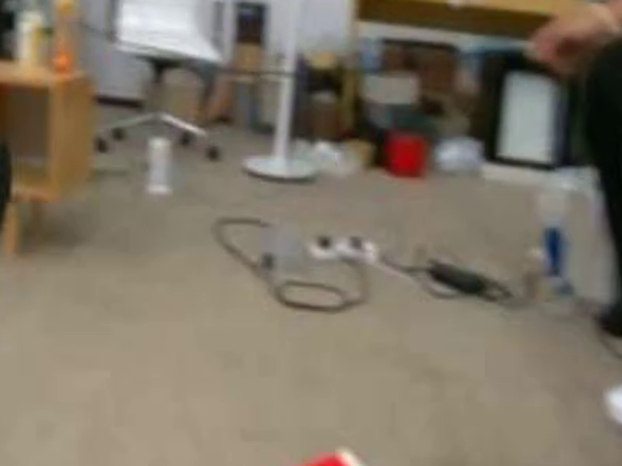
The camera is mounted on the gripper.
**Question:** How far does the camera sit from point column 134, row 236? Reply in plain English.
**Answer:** From the lens, point column 134, row 236 is about 2.43 m away.

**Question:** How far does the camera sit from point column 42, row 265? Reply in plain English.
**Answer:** From the lens, point column 42, row 265 is about 2.06 m away.

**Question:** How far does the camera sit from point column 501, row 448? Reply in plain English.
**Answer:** From the lens, point column 501, row 448 is about 1.50 m away.

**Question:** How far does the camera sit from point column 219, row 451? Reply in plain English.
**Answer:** From the lens, point column 219, row 451 is about 1.35 m away.

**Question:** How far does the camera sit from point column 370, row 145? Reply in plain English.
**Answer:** From the lens, point column 370, row 145 is about 3.93 m away.

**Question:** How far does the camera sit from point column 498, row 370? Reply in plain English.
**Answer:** From the lens, point column 498, row 370 is about 1.83 m away.

